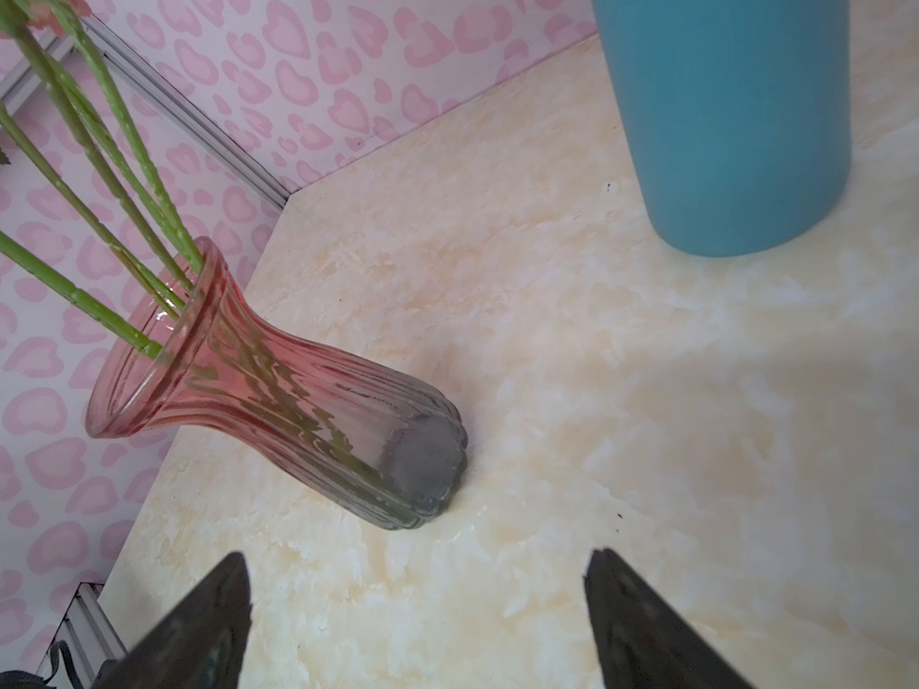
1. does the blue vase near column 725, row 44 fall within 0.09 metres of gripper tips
No.
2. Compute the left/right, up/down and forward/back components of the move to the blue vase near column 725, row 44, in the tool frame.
0.125 metres right, 0.111 metres up, 0.132 metres forward.
